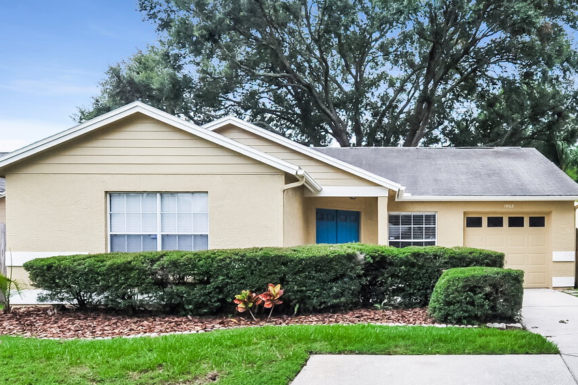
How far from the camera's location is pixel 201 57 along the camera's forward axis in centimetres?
2574

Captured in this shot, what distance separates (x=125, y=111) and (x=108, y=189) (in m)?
1.58

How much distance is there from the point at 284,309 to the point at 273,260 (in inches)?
35.8

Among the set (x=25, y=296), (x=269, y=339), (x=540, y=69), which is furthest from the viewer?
(x=540, y=69)

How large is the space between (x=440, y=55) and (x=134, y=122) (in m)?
20.7

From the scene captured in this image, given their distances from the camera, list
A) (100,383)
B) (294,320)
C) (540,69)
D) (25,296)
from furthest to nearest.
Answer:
1. (540,69)
2. (25,296)
3. (294,320)
4. (100,383)

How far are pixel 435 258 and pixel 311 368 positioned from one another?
13.8ft

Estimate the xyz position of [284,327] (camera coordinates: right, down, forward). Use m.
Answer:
(-0.07, 1.91, 7.12)

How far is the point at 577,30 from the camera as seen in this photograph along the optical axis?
2517 cm

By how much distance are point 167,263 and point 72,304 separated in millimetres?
2138

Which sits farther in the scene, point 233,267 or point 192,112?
point 192,112

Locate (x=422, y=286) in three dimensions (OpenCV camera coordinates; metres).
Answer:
(2.36, 1.66, 8.92)

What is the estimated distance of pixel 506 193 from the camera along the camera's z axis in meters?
13.8

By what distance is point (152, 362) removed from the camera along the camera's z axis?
5.41 meters

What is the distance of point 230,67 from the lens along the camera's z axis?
2635 centimetres

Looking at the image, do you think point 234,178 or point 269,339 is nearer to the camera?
point 269,339

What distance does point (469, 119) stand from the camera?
28.9 m

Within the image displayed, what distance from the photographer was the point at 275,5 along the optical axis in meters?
24.9

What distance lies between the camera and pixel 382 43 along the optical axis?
90.6 ft

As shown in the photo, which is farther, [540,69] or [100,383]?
[540,69]

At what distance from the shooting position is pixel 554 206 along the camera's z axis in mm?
14005

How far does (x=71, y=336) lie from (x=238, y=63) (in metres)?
21.1

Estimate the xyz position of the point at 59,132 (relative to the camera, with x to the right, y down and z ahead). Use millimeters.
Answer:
(-4486, -1173, 9908)
